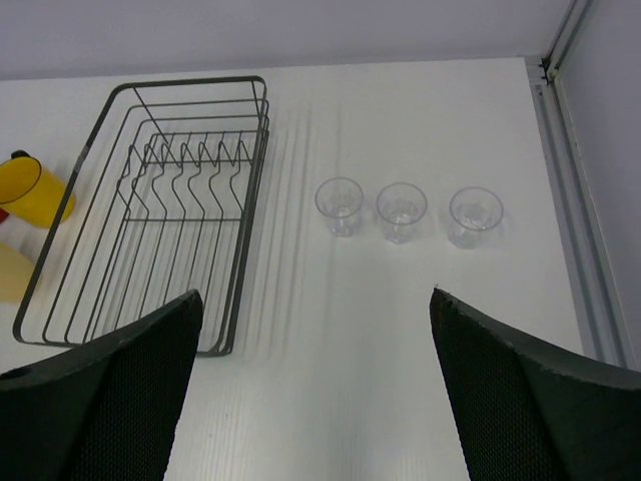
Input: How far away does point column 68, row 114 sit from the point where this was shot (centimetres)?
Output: 75.6 cm.
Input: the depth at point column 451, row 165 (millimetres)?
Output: 592 mm.
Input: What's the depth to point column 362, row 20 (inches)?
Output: 26.0 in.
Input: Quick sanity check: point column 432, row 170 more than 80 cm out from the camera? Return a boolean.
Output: False
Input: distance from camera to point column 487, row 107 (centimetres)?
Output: 63.4 cm.
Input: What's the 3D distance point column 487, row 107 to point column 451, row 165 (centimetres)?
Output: 13.4 cm.
